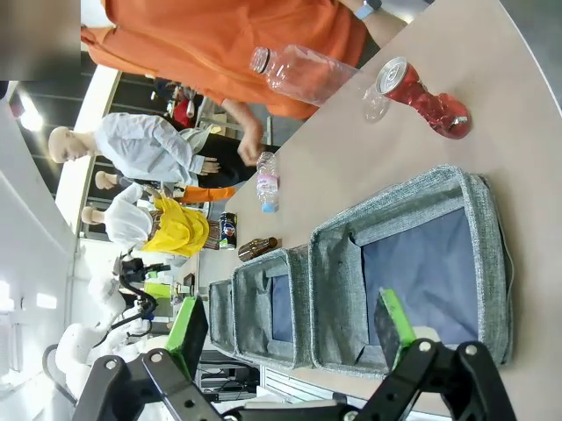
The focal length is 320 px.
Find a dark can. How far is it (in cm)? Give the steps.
Position in the image: (226, 223)
Edge pixels: (228, 212), (228, 249)
Size in pixels = 249 - 212 = 37 px
Physical size ≈ 13.7 cm
Depth = focal length × physical size / size in pixels = 320 × 13.7 / 37 = 118.5 cm
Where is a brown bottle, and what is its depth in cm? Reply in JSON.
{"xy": [258, 246], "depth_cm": 82.1}
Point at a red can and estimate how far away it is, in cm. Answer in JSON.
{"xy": [399, 82], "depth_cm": 30.2}
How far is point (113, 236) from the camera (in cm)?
240.9
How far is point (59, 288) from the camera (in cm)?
385.0
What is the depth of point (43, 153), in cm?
348.5
